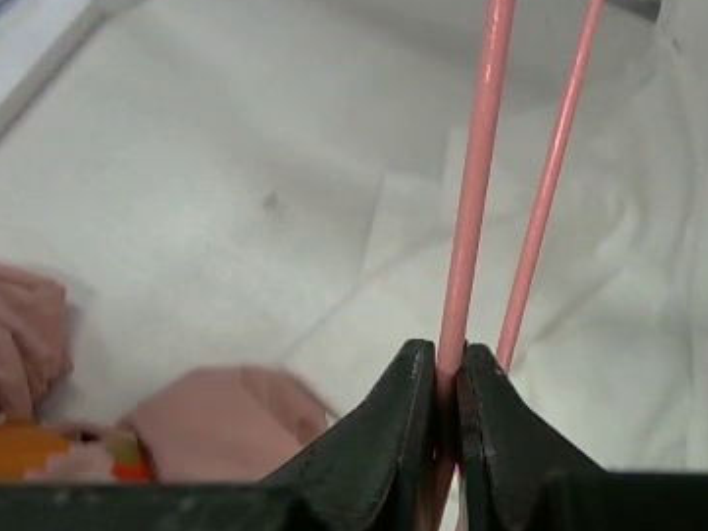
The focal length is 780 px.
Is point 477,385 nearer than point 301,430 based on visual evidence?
Yes

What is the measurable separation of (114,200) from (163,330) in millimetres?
96

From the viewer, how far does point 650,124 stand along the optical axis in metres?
0.479

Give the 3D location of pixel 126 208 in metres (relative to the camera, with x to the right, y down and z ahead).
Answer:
(-0.140, -0.036, 0.501)

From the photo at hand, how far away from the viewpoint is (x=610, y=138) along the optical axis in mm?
480

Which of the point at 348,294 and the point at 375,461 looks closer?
the point at 375,461

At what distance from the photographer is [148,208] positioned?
1.639 ft

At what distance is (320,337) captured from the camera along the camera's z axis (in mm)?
446

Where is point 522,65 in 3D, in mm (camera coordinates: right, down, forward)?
(117, -139, 524)

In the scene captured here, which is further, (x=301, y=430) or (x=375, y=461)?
(x=301, y=430)

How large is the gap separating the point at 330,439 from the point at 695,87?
0.454 m

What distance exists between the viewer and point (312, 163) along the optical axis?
504 mm

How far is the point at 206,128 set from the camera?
52.2 cm

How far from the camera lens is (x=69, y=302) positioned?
0.477m

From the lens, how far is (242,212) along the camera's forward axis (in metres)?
0.494

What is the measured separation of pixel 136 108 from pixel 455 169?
0.219 meters

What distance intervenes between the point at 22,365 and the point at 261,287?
133 mm

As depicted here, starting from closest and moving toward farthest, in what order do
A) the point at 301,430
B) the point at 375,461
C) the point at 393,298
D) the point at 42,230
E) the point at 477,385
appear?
1. the point at 375,461
2. the point at 477,385
3. the point at 301,430
4. the point at 393,298
5. the point at 42,230

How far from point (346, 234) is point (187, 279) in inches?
3.88

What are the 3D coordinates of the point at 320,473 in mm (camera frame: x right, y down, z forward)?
(-3, 23, 87)

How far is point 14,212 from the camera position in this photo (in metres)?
0.506

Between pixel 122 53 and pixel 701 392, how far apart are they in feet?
1.423

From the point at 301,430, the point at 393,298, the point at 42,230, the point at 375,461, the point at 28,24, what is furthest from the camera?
the point at 28,24
